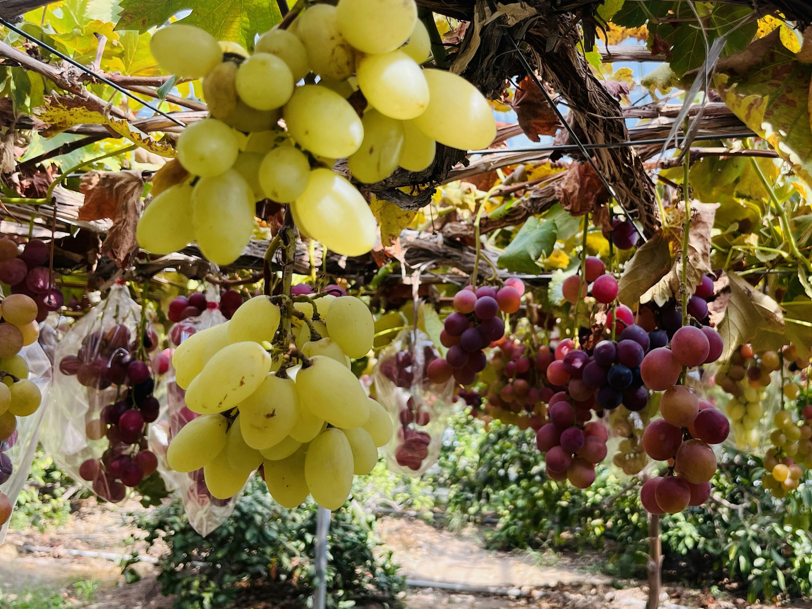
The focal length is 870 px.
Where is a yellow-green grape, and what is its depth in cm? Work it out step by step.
Location: (223, 216)
Edges: (222, 264), (223, 171)
Apparent size = √((223 - 222)² + (264 - 171)²) = 93 px
Actual size ≈ 2.9 cm
Distance from the camera = focal length · actual size / apparent size = 870 · 2.9 / 93 = 27.1 cm
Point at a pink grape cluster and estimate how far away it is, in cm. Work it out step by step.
Location: (122, 413)
Edges: (114, 325), (122, 499)
Apparent size = √((122 - 114)² + (499 - 325)²) = 174 px
Actual size ≈ 16.7 cm
Distance from the camera = focal length · actual size / apparent size = 870 · 16.7 / 174 = 83.5 cm
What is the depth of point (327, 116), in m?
0.27
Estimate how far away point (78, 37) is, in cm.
75.2
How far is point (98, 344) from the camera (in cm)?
87.4
